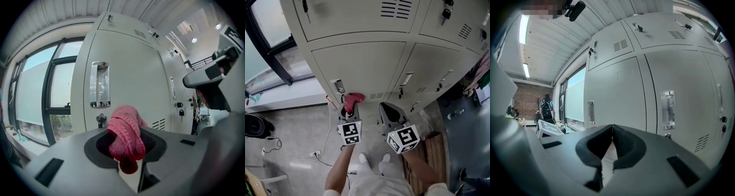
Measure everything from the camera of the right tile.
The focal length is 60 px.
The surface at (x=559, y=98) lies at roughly 2.61 metres from the camera.
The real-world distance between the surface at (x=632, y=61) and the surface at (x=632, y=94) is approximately 0.12 metres.
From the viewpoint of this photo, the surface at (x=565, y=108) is 2.13 metres away.
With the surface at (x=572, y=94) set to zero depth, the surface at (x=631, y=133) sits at -1.80 metres.
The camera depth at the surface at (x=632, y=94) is 0.18 metres.
